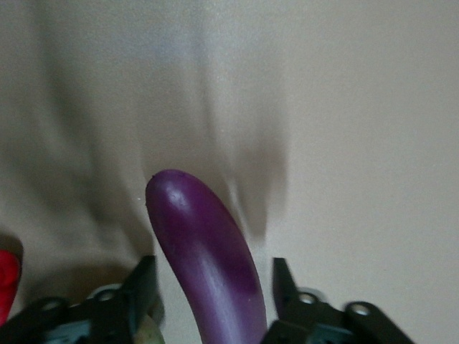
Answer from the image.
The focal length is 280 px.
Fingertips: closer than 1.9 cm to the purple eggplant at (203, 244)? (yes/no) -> No.
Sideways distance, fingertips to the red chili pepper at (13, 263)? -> Left: 0.10 m.
